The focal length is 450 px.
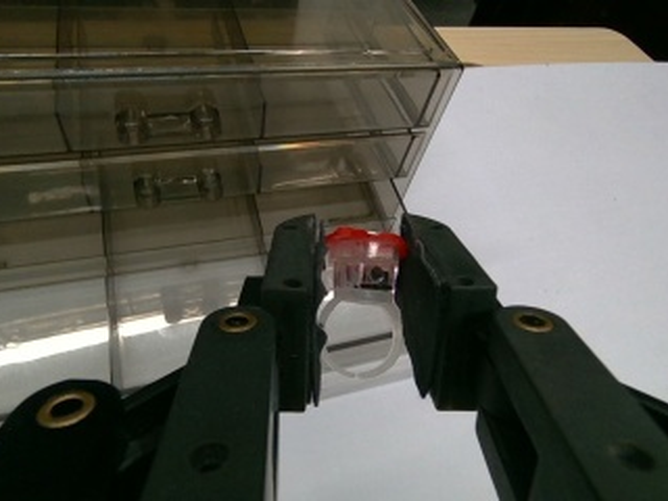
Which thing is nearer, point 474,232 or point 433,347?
point 433,347

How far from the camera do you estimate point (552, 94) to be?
14.96 inches

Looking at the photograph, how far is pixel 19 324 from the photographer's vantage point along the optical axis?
19.3cm

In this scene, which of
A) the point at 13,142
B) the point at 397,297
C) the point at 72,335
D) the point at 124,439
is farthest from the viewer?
the point at 72,335

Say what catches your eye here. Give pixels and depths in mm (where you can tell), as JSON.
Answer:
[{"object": "bottom drawer", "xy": [74, 322], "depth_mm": 198}, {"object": "smoky transparent drawer cabinet", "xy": [168, 126]}, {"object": "small clear plastic ring", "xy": [360, 314]}]

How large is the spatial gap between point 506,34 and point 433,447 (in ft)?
1.399

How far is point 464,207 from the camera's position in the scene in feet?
0.938

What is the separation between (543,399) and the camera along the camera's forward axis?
0.058 m

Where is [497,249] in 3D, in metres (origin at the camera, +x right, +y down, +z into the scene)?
(0.098, -0.001, 0.271)

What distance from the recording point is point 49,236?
0.217 metres

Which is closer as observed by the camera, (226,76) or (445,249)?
(445,249)

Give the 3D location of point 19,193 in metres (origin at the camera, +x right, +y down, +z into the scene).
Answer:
(-0.118, -0.022, 0.167)

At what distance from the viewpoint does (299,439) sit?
0.189m

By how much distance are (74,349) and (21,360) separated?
0.020 meters

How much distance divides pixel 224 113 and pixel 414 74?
0.076m

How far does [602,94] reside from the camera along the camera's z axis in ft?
1.303

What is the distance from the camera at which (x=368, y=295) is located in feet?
0.358

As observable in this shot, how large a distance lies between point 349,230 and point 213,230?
5.71 inches
